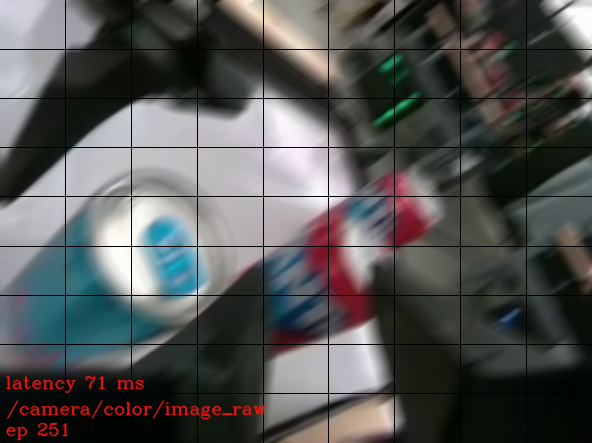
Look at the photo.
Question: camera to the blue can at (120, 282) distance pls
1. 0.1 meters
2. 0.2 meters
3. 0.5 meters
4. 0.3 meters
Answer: 1.

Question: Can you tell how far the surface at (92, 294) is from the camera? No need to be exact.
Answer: 0.1 meters.

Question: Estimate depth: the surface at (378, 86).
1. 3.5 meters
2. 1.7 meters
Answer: 1.

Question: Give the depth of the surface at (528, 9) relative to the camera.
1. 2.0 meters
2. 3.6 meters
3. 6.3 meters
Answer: 2.

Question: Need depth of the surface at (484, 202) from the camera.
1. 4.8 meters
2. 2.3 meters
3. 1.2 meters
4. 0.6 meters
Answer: 1.

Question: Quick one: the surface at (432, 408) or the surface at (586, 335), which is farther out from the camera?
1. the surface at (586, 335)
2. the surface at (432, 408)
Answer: 1.

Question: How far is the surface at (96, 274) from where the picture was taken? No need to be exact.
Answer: 0.1 meters.

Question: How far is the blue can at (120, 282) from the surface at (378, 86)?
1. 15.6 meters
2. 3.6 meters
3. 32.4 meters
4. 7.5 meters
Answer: 2.

